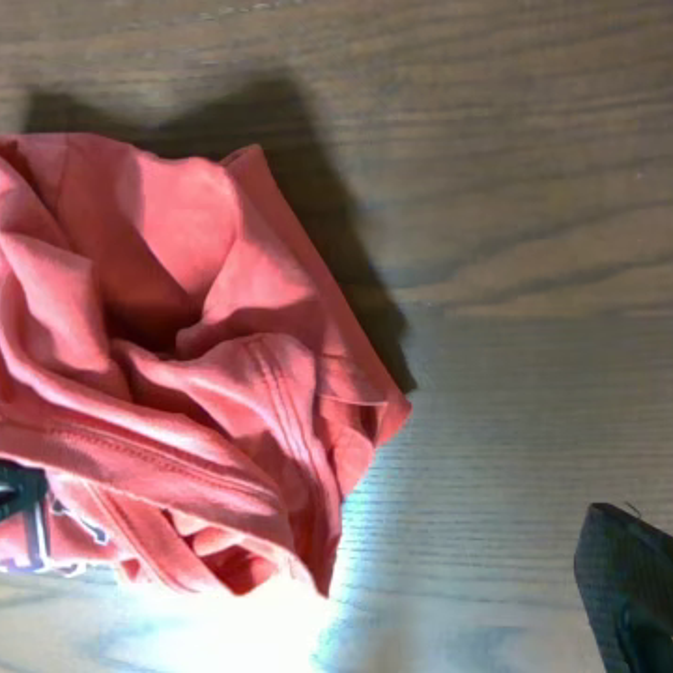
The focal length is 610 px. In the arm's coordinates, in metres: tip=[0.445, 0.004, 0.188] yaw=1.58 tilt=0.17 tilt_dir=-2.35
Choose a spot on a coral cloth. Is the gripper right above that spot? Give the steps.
Coral cloth: pixel (152, 363)
Going straight down, the gripper lands at: (325, 289)
Error right in the image ≈ -0.069 m
Error up in the image ≈ -0.026 m
Image right, in the arm's axes = (cos(yaw), sin(yaw)) = (cos(1.58), sin(1.58)) = (-0.009, 1.000)
Image up, in the arm's axes = (-sin(yaw), cos(yaw)) = (-1.000, -0.009)
Move = error right * image right + error up * image up = -0.069 * (-0.009, 1.000) + (-0.026) * (-1.000, -0.009) = (0.027, -0.069) m
New position = tip + move = (0.445, 0.004) + (0.027, -0.069) = (0.472, -0.065) m
Length of the move = sqrt(0.027^2 + (-0.069)^2) = 0.074 m
Lined up (within 0.02 m)? 0.074 >= 0.02, so no
